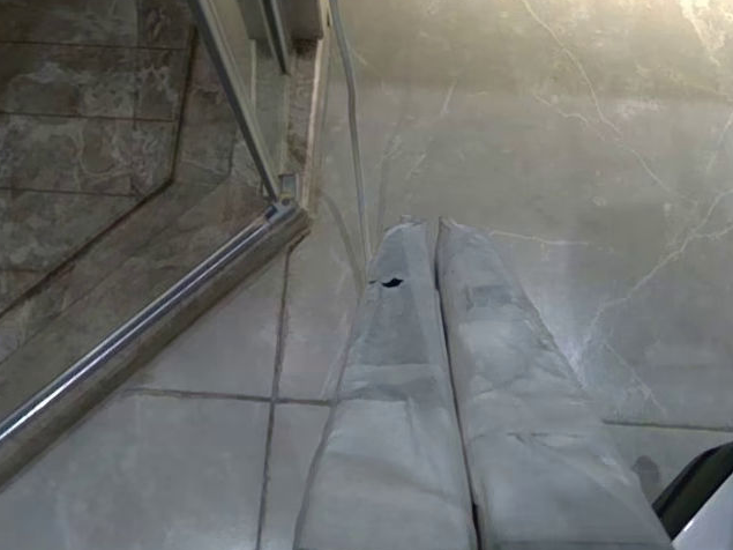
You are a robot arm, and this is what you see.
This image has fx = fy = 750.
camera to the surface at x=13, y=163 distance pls Approximately 640 mm
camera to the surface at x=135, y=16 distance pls Approximately 685 mm
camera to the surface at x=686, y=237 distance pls Approximately 643 mm
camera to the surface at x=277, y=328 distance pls Approximately 623 mm
